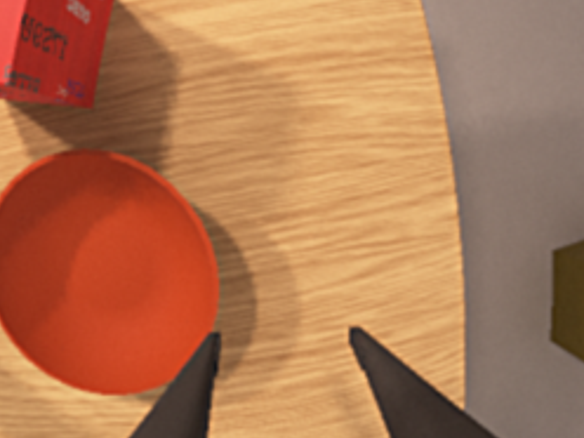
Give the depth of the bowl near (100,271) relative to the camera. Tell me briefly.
Approximately 9 inches.
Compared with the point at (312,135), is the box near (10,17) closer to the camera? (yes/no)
yes
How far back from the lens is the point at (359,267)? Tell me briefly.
It's about 10 inches away.
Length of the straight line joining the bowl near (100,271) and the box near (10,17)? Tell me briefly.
Roughly 6 inches.
